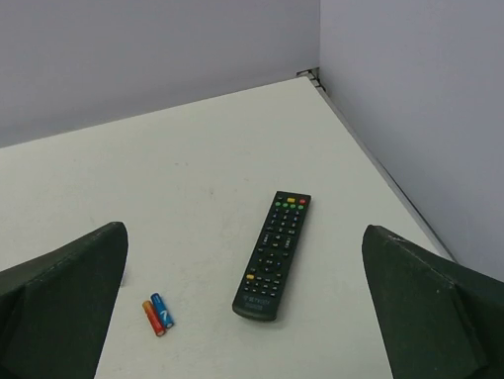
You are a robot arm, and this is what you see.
In a mirror-image copy of this photo, is the battery located at column 164, row 314 to the left or right of the remote control?

Right.

If a pointer landed on the remote control when it was meant for the battery located at column 164, row 314, which direction would correct it, right or left?

Left.

